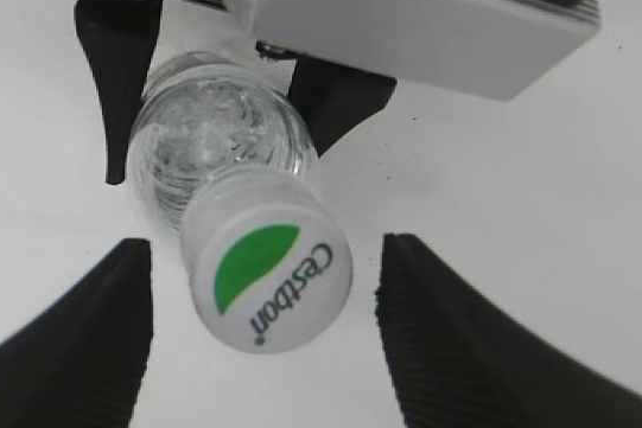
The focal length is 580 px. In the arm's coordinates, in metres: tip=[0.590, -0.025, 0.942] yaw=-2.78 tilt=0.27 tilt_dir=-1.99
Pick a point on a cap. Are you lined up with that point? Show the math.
Cap: at (268, 276)
Spot straight below the gripper: (270, 281)
Error right in the image ≈ -0.001 m
Error up in the image ≈ 0.003 m
Image right, in the arm's axes = (cos(yaw), sin(yaw)) = (cos(-2.78), sin(-2.78)) = (-0.935, -0.354)
Image up, in the arm's axes = (-sin(yaw), cos(yaw)) = (0.354, -0.935)
Move = error right · image right + error up · image up = -0.001 · (-0.935, -0.354) + 0.003 · (0.354, -0.935) = (0.002, -0.002) m
New position = tip + move = (0.590, -0.025) + (0.002, -0.002) = (0.592, -0.027) m
Length of the move = √(0.002² + (-0.002)²) = 0.003 m
Lined up (within 0.02 m)? 0.003 < 0.02, so yes
